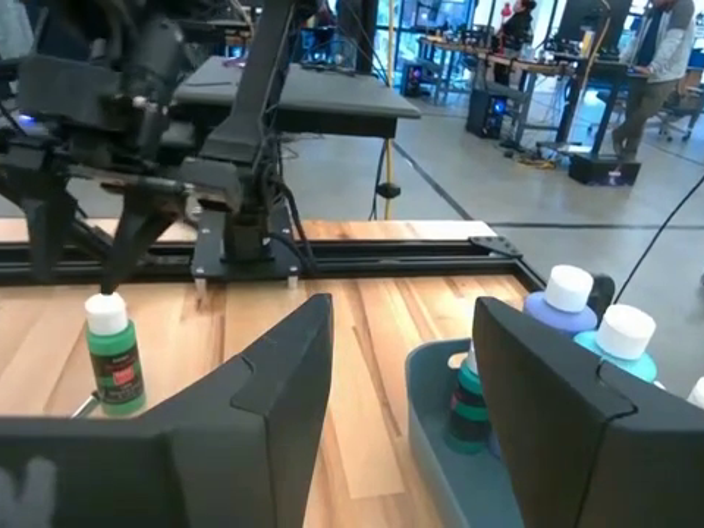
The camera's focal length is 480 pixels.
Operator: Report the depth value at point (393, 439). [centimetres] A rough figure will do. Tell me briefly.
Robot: The range from the camera to point (393, 439) is 39 cm.
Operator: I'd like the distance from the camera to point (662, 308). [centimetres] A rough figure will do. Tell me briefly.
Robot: Point (662, 308) has a depth from the camera of 228 cm.
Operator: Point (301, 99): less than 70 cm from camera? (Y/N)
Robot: N
